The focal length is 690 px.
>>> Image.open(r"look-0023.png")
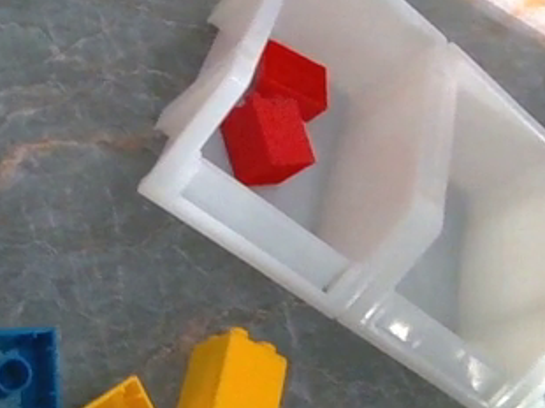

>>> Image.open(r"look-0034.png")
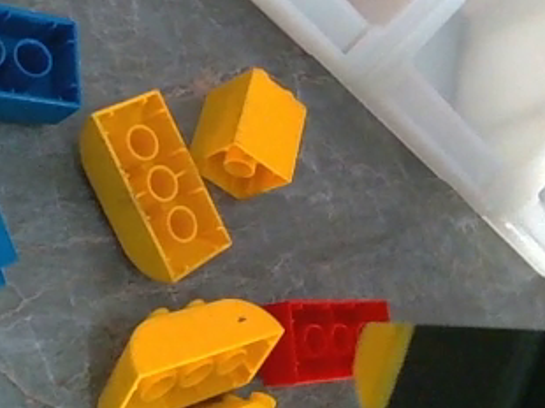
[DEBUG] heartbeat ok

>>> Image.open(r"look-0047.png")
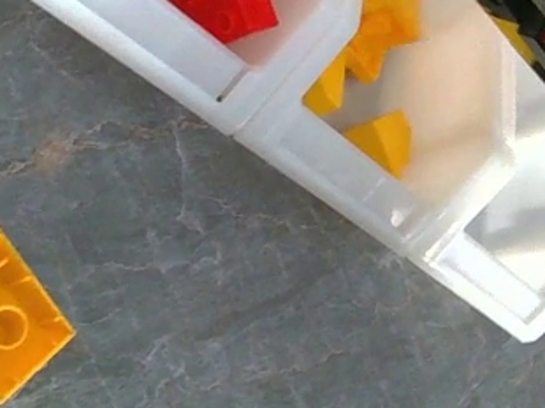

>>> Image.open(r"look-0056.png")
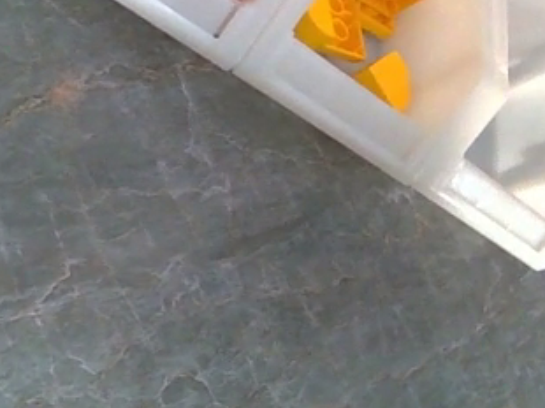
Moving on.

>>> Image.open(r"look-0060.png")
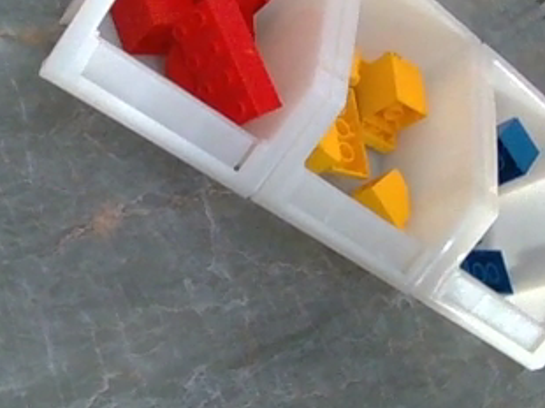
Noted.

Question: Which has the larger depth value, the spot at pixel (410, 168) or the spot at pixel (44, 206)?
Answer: The spot at pixel (410, 168).

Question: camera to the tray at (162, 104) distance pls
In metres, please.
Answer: 0.323 meters.

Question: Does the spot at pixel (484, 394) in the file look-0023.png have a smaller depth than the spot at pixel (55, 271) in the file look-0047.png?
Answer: No.

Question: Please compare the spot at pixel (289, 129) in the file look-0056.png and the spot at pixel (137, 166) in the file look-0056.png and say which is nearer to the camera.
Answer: The spot at pixel (137, 166) in the file look-0056.png.

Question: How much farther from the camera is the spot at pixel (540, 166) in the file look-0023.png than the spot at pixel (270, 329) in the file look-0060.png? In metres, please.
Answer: 0.094 meters.

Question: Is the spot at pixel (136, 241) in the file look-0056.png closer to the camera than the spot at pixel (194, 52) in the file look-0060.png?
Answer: Yes.

